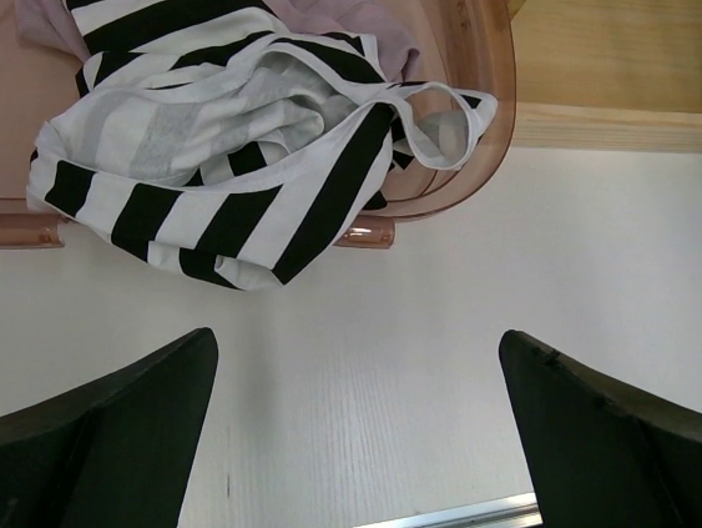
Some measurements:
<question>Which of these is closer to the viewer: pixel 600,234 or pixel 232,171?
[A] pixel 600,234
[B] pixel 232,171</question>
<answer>[B]</answer>
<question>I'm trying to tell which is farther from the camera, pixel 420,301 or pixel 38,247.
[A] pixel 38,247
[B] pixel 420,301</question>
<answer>[B]</answer>
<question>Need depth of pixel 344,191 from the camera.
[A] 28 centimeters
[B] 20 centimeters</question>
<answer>[A]</answer>
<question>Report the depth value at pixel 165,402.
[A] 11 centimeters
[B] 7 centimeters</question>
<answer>[A]</answer>
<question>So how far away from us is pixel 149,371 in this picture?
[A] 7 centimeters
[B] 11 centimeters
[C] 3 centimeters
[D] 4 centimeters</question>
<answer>[B]</answer>
